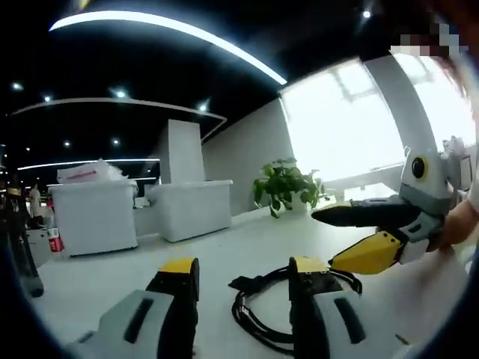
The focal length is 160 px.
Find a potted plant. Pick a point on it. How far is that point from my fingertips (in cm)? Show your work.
Where the fingertips would meet: pixel (241, 243), depth ≈ 12.4 cm
Potted plant: pixel (290, 188), depth ≈ 81.3 cm
Ahead = object depth - fingertip depth = 81.3 - 12.4 = 68.9 cm
Right of the fingertips ≈ 24.3 cm
Down from the fingertips ≈ -1.6 cm
Distance = √(ahead² + right² + down²) = √(68.9² + 24.3² + (-1.6)²) = 73.1 cm
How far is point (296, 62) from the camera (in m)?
2.036
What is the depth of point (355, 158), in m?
1.888
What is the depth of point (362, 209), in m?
0.138
